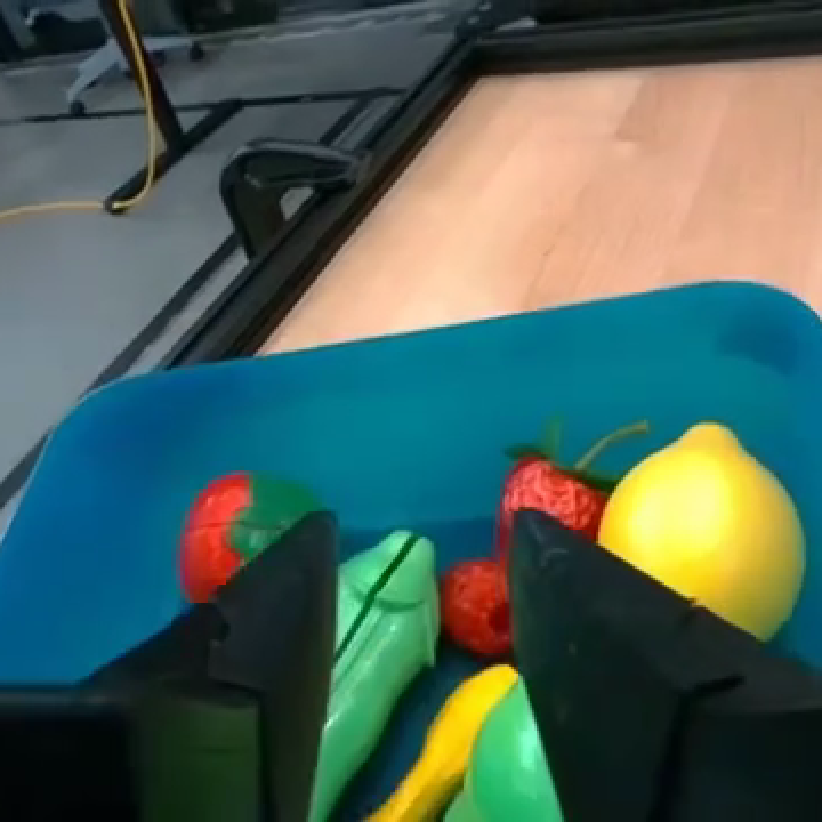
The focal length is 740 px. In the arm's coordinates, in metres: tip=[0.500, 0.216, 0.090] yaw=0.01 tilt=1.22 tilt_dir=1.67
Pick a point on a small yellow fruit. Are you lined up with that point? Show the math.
Small yellow fruit: at (702, 521)
Going straight down, the gripper lands at: (511, 796)
Error right in the image ≈ 0.051 m
Error up in the image ≈ 0.031 m
Image right, in the arm's axes = (cos(yaw), sin(yaw)) = (cos(0.01), sin(0.01)) = (1.000, 0.010)
Image up, in the arm's axes = (-sin(yaw), cos(yaw)) = (-0.010, 1.000)
Move = error right × image right + error up × image up = 0.051 × (1.000, 0.010) + 0.031 × (-0.010, 1.000) = (0.051, 0.032) m
Target = tip + move = (0.500, 0.216) + (0.051, 0.032) = (0.551, 0.248) m
Distance to move = √(0.051² + 0.032²) = 0.060 m
Lined up (within 0.02 m)? 0.060 ≥ 0.02, so no
